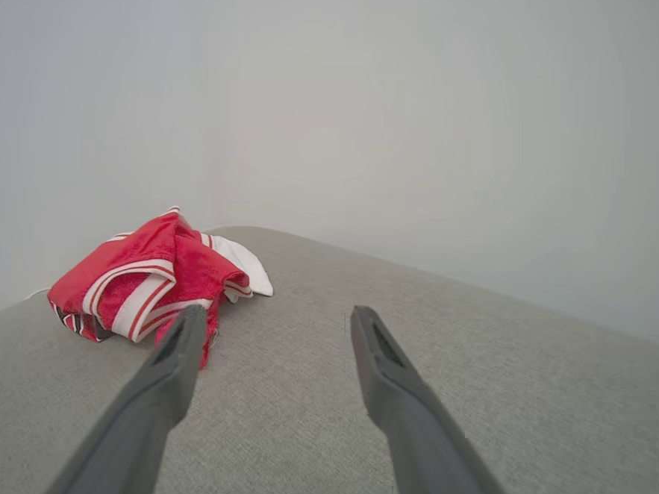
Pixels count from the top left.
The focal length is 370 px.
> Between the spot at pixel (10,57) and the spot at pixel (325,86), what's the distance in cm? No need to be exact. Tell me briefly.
Approximately 64 cm.
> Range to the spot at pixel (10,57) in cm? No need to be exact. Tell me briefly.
64 cm or so.
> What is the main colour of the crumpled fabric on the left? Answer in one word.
Red
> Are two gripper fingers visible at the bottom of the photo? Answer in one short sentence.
Yes, two gripper fingers are visible at the bottom.
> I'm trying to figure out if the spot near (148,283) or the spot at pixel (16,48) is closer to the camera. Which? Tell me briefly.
The spot near (148,283), by the look of it.
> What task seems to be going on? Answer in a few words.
Possibly picking up crumpled cloth
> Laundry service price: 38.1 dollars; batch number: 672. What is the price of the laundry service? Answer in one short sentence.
The laundry service price is 38.1 dollars.
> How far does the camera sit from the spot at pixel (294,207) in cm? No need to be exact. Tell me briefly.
The spot at pixel (294,207) sits about 76 cm away.
